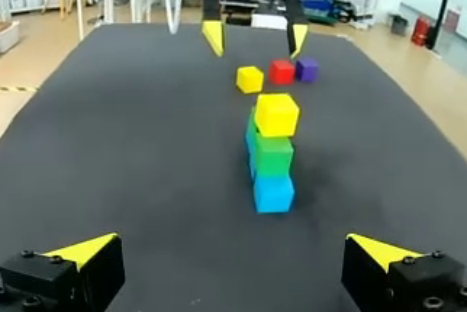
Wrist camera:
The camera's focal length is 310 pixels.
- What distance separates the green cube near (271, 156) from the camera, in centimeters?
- I'd say 26.7cm.
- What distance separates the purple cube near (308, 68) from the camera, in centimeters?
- I'd say 52.1cm.
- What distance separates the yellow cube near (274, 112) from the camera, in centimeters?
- I'd say 26.8cm.
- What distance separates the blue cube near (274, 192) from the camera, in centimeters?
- I'd say 27.0cm.
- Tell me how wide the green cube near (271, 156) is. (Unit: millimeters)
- 34mm wide.
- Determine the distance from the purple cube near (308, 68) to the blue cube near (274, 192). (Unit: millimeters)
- approx 311mm
